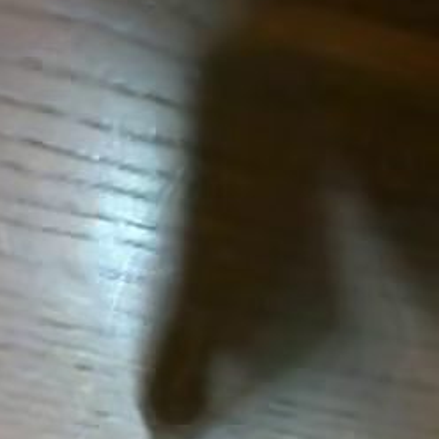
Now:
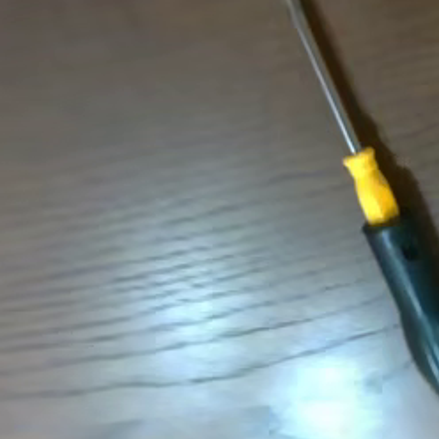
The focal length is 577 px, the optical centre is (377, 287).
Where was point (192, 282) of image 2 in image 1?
out of view
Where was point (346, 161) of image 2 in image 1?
out of view
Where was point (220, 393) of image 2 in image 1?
out of view
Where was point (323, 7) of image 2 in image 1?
out of view
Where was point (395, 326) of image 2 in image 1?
out of view
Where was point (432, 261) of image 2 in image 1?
out of view
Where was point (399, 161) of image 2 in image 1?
out of view
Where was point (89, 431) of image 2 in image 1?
out of view
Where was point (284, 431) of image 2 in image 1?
out of view
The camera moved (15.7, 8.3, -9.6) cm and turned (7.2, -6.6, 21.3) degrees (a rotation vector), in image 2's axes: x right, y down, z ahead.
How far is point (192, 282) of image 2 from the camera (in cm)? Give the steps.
Match in image 1: out of view, so can't triangulate
Depth by eye: about 21.1 cm
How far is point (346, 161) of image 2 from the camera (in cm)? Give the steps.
Match in image 1: out of view, so can't triangulate
Depth by eye: about 18.2 cm
